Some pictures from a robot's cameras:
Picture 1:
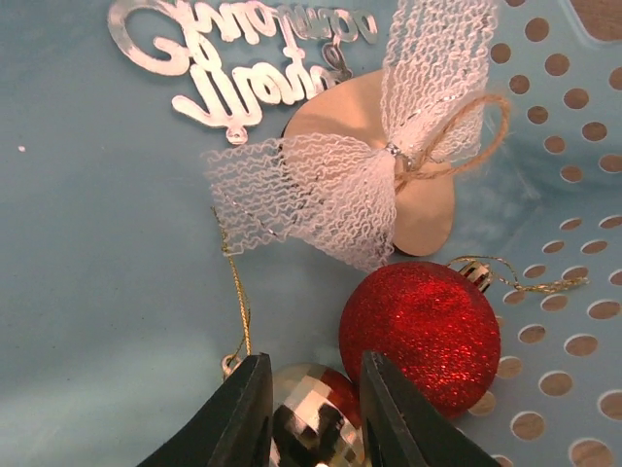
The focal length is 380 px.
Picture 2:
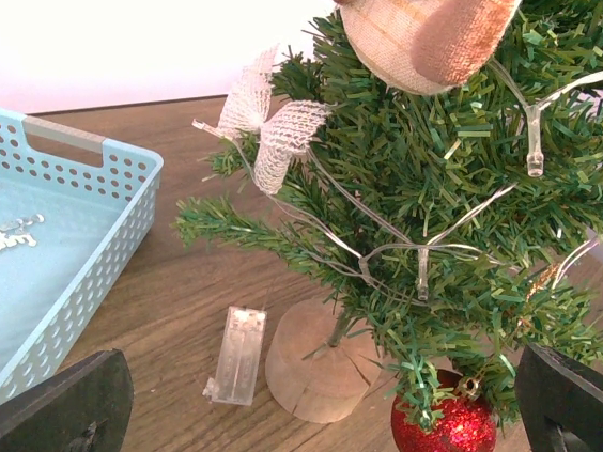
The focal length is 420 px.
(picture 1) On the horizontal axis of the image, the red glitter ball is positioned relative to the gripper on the right.
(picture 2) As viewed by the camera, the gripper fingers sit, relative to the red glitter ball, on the left.
